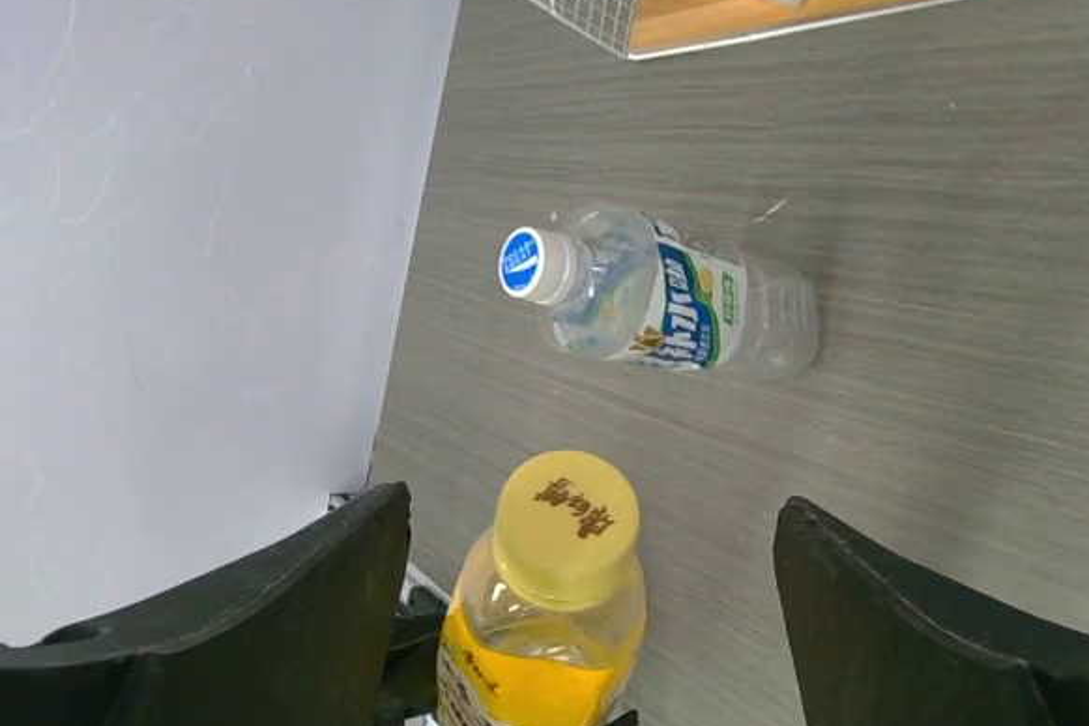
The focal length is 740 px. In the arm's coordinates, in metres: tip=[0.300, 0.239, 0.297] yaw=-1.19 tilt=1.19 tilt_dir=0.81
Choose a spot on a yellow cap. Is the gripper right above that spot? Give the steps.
Yellow cap: at (562, 502)
Spot straight below the gripper: (587, 508)
Gap right in the picture ≈ -0.003 m
Gap up in the picture ≈ 0.001 m
Picture right, in the arm's axes = (cos(yaw), sin(yaw)) = (cos(-1.19), sin(-1.19)) = (0.372, -0.928)
Picture up, in the arm's axes = (-sin(yaw), cos(yaw)) = (0.928, 0.372)
Move = gap right * picture right + gap up * picture up = -0.003 * (0.372, -0.928) + 0.001 * (0.928, 0.372) = (0.000, 0.003) m
Goal = tip + move = (0.300, 0.239) + (0.000, 0.003) = (0.300, 0.242) m
Length of the move = sqrt(0.000^2 + 0.003^2) = 0.003 m
Lined up (within 0.02 m)? 0.003 < 0.02, so yes
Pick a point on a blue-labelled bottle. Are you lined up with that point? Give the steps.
Blue-labelled bottle: at (667, 315)
Spot straight below the gripper: (587, 508)
Gap right in the picture ≈ -0.098 m (measured in the arm's xy plane; from this camera angle, the point appears right of the landing spot)
Gap up in the picture ≈ 0.088 m
Picture right, in the arm's axes = (cos(yaw), sin(yaw)) = (cos(-1.19), sin(-1.19)) = (0.372, -0.928)
Picture up, in the arm's axes = (-sin(yaw), cos(yaw)) = (0.928, 0.372)
Move = gap right * picture right + gap up * picture up = -0.098 * (0.372, -0.928) + 0.088 * (0.928, 0.372) = (0.045, 0.124) m
Goal = tip + move = (0.300, 0.239) + (0.045, 0.124) = (0.345, 0.363) m
Length of the move = sqrt(0.045^2 + 0.124^2) = 0.132 m
Lined up (within 0.02 m)? 0.132 >= 0.02, so no
